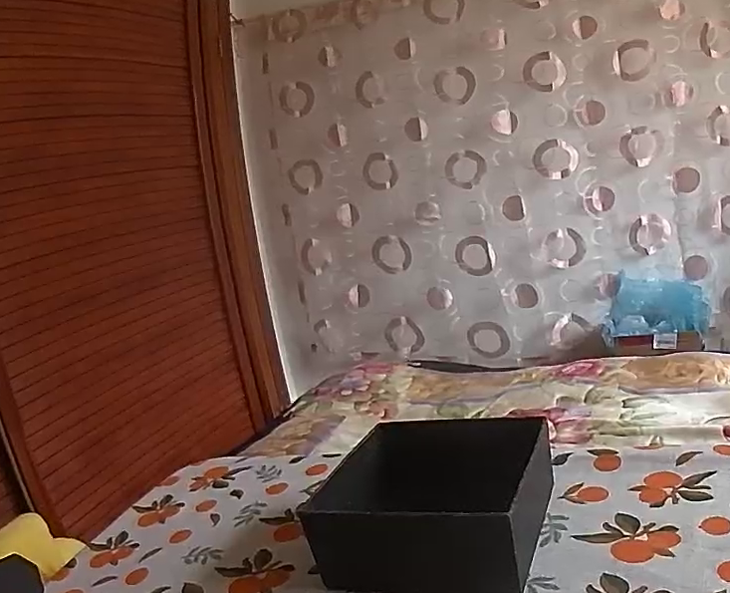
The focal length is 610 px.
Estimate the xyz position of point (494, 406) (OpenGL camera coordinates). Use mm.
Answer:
(298, -252, -1376)

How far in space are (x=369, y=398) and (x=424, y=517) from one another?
1.22m

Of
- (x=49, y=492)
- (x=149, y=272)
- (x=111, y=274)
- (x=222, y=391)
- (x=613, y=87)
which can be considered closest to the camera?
(x=49, y=492)

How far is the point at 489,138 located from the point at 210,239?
44.03 inches

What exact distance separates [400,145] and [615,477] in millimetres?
1993

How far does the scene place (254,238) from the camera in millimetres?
2525

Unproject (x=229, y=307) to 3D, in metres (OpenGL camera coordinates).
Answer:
(-0.338, -0.015, -1.513)

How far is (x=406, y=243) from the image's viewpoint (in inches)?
91.61

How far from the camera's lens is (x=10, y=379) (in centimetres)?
91.1

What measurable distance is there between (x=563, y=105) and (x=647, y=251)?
608 mm

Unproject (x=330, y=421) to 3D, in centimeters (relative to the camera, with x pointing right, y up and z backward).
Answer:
(-8.3, -28.2, -140.2)

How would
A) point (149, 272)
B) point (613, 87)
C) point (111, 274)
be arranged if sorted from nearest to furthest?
point (111, 274) < point (149, 272) < point (613, 87)

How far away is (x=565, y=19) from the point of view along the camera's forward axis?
195.5cm

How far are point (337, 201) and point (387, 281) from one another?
0.38 m

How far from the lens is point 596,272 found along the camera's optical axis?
2089 mm

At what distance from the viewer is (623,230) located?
6.664 feet

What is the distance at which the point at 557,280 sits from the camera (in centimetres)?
213.7

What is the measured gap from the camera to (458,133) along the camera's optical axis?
2175 millimetres

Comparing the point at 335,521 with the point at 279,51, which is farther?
the point at 279,51

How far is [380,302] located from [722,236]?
129.5 centimetres

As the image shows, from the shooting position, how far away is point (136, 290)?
123.1 centimetres

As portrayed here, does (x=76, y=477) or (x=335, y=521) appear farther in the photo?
(x=76, y=477)

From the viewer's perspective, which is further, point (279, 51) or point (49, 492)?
point (279, 51)
